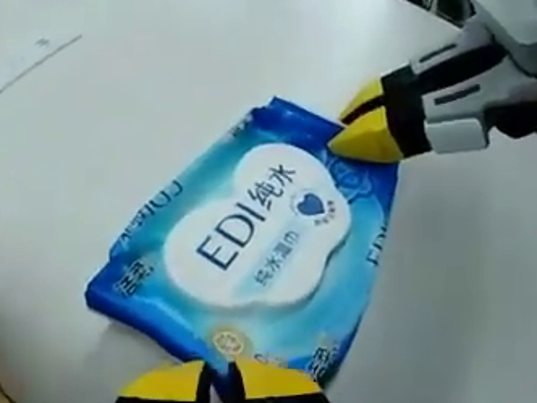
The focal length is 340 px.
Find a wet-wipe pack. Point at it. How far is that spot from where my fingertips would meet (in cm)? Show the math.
Where the fingertips would meet: at (215, 342), depth ≈ 12.4 cm
Wet-wipe pack: at (251, 258), depth ≈ 16.1 cm
Forward = object depth - fingertip depth = 16.1 - 12.4 = 3.7 cm
Right of the fingertips ≈ 1.6 cm
Down from the fingertips ≈ -2.8 cm
Straight-line distance = √(forward² + right² + down²) = √(3.7² + 1.6² + (-2.8)²) = 4.9 cm
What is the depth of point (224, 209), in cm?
17.4
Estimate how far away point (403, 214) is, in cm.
21.7
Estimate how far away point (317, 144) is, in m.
0.205
